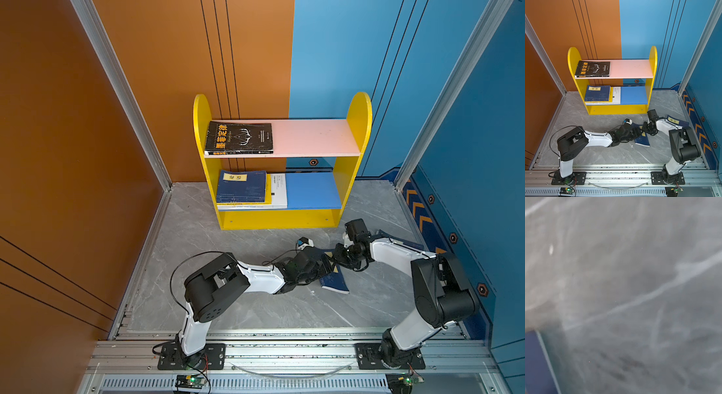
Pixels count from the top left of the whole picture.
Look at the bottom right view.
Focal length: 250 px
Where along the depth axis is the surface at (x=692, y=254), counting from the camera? It's about 7.9 cm away.
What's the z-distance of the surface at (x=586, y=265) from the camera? Close to 8.3 cm.
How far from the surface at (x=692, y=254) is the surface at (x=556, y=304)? Just about 4.4 cm.
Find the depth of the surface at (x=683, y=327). Somewhere near 8.1 cm.
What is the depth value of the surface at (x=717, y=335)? 8.1 cm or so.
